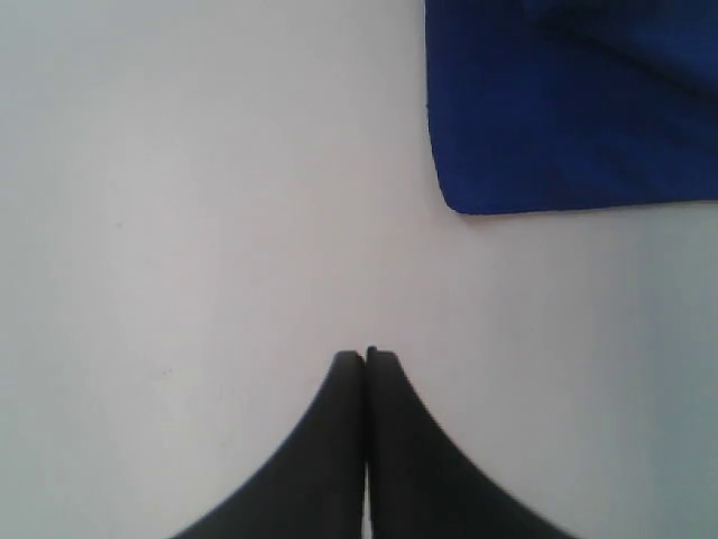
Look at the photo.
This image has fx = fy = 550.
Prompt: What distance separates the point at (516, 113) from the camera, in inches? Format: JSON
Response: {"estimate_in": 12.3}

Prompt: Is distance camera to the point at (576, 219) smaller than 7 inches? Format: JSON
Response: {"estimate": false}

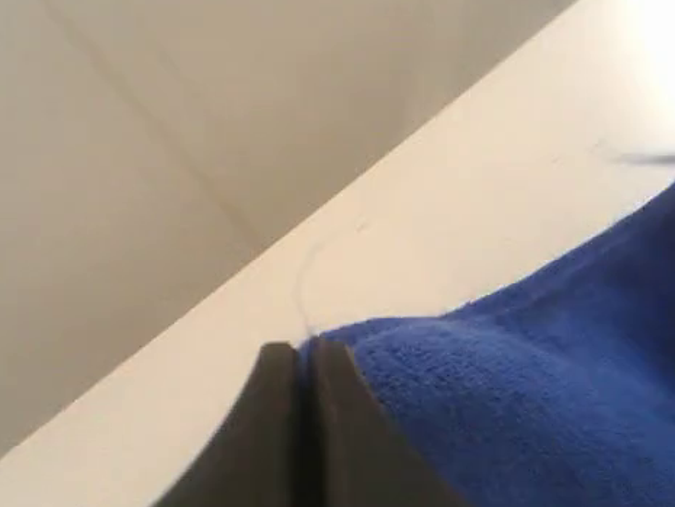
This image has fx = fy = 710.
Prompt: What distance separates the point at (119, 408) from the camera, in inches? Format: JSON
Response: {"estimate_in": 18.4}

Prompt: Is distance camera to the point at (189, 29) smaller than 49 inches? Format: JSON
Response: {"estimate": true}

